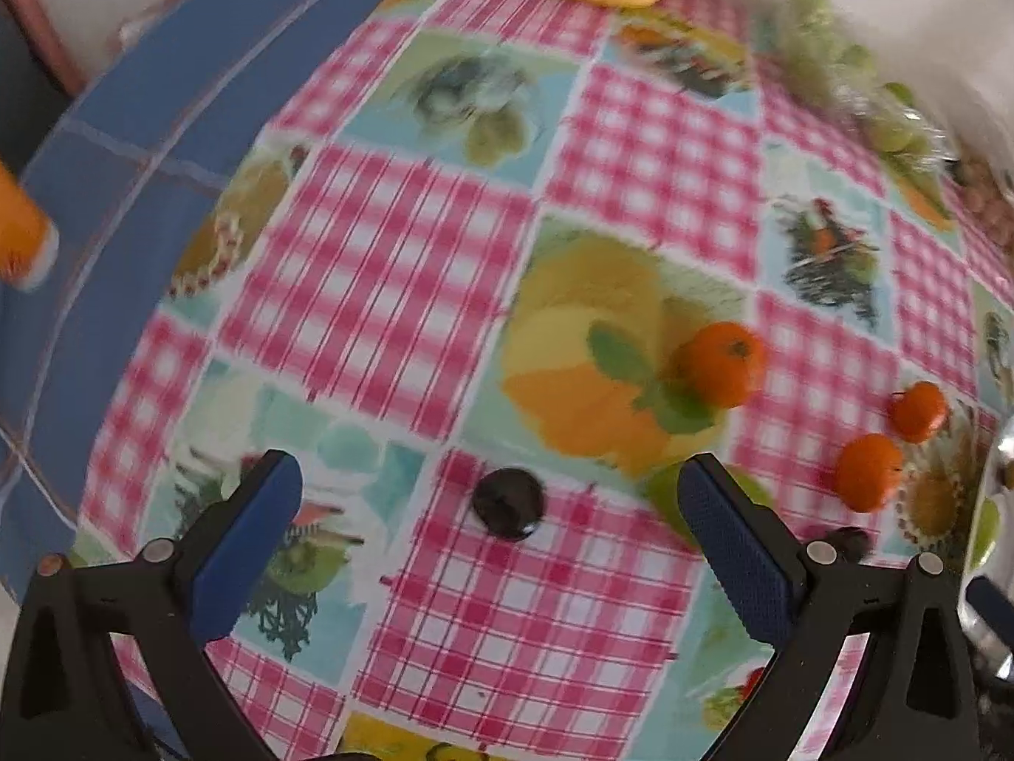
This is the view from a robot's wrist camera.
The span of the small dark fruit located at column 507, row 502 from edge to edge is 26 mm.
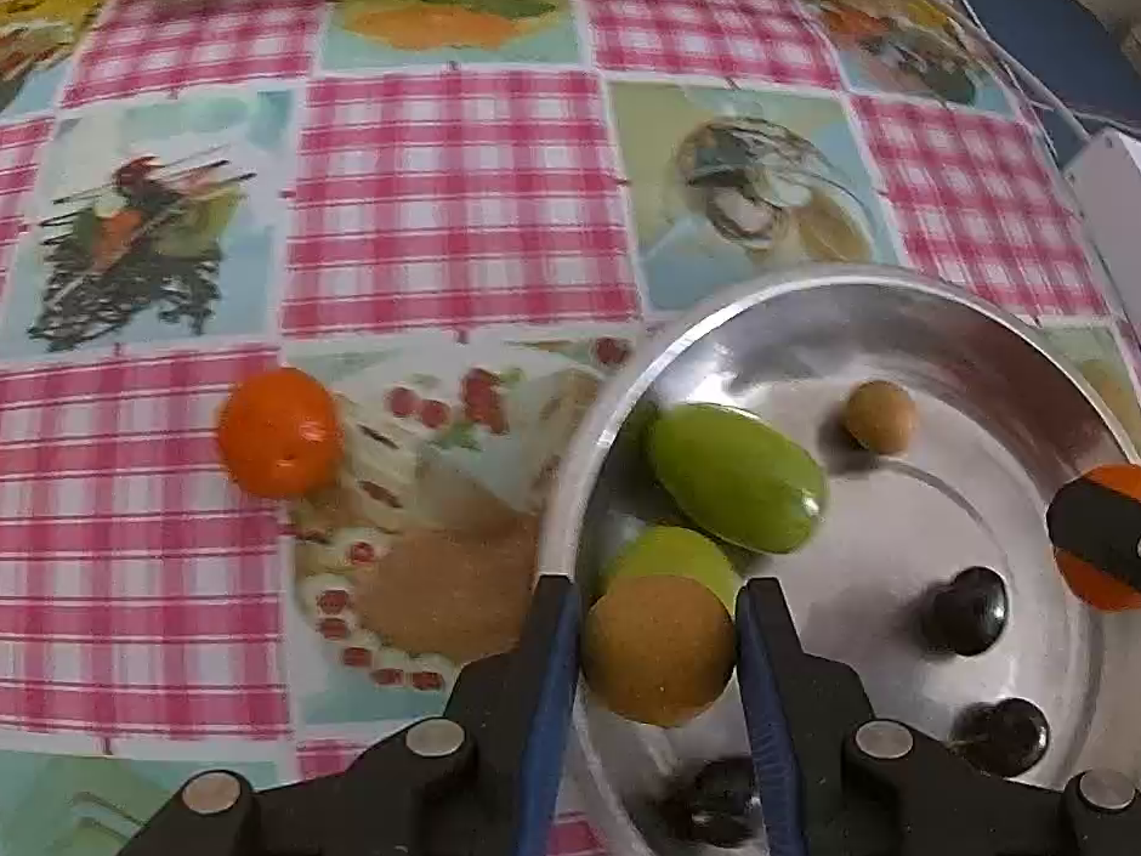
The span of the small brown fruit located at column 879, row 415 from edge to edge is 25 mm.
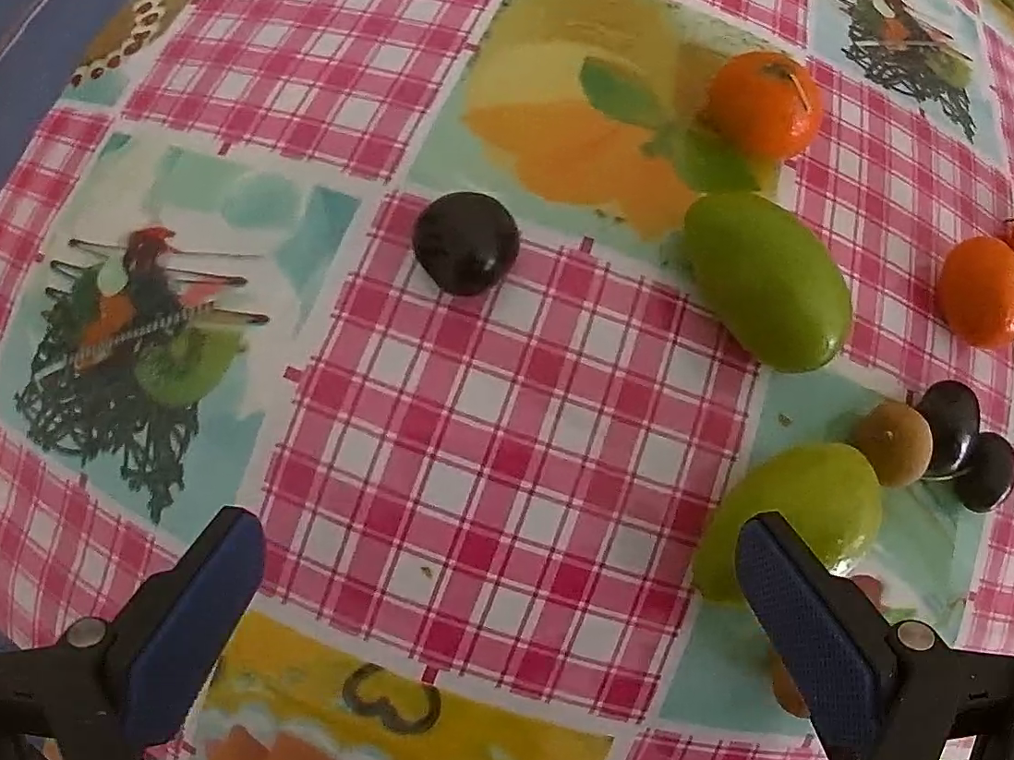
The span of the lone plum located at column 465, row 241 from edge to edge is 27 mm.
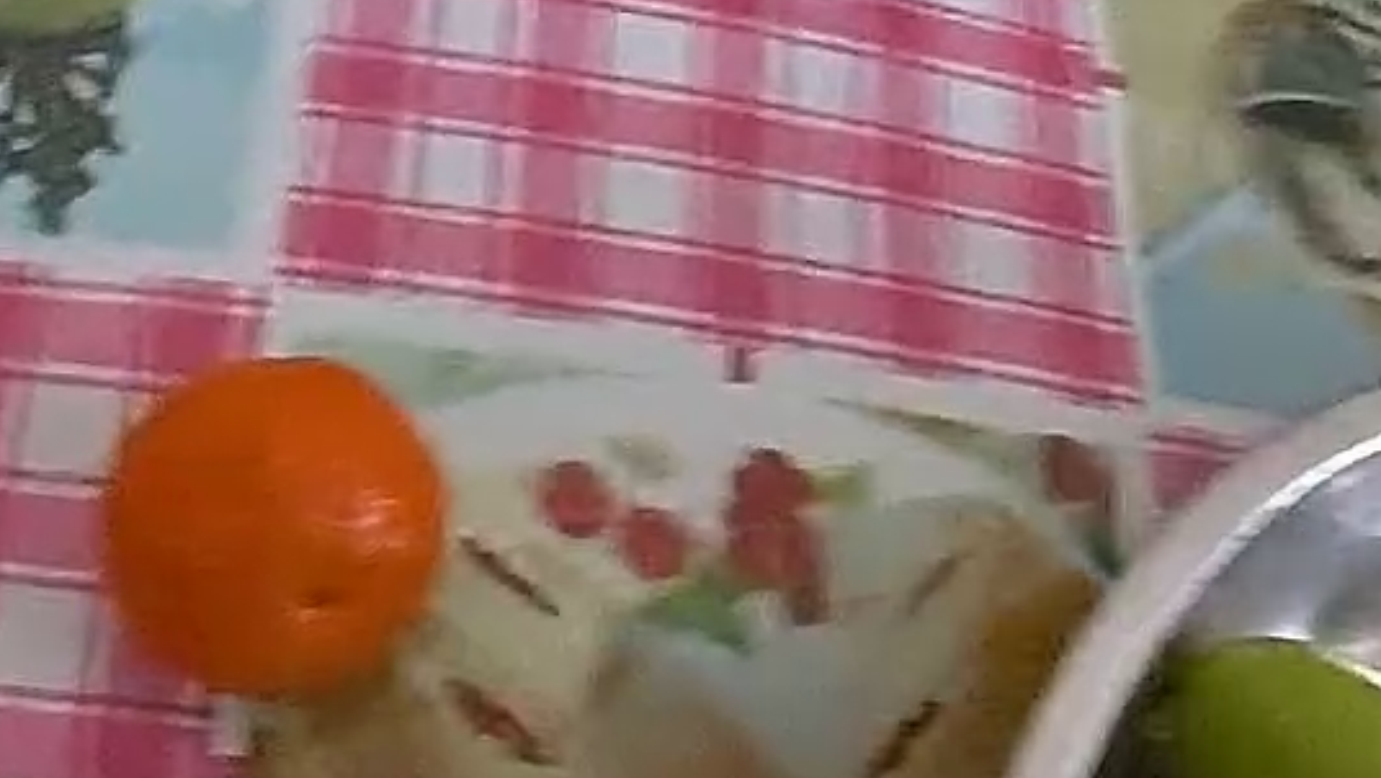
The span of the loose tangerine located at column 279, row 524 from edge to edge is 36 mm.
